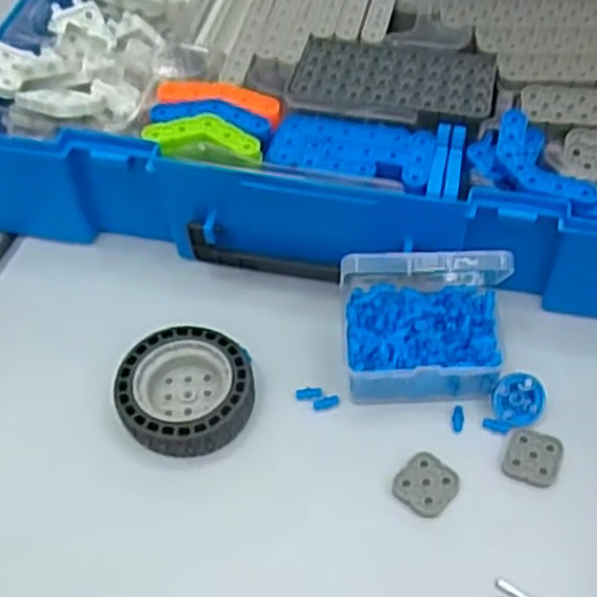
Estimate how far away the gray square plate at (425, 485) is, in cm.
35.2
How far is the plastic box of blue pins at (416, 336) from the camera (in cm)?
36.2
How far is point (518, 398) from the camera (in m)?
0.370
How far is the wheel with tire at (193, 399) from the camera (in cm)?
36.3
